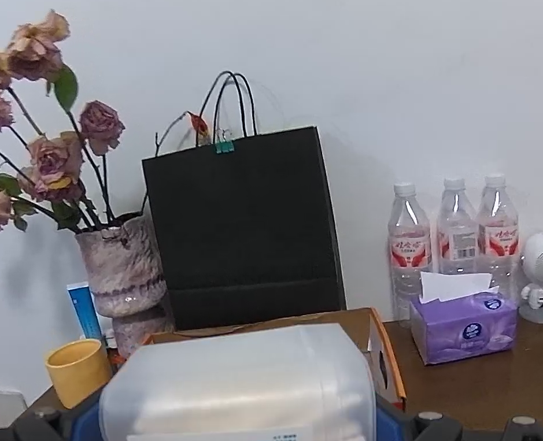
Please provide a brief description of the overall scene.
The photo shows a brown surface against a plain, pale wall, with a translucent plastic object prominent in the foreground. Behind it are a vase of dusky pink flowers, a black bag with cord handles, and an open box with orange edges. A yellow cup stands on the left, while clear bottles and a purple pack of tissues stand on the right.
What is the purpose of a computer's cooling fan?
A cooling fan moves air through the computer to carry heat away from its components and prevent overheating.
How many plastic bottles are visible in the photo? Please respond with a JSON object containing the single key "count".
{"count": 3}
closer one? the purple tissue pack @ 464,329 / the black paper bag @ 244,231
Going with the purple tissue pack.
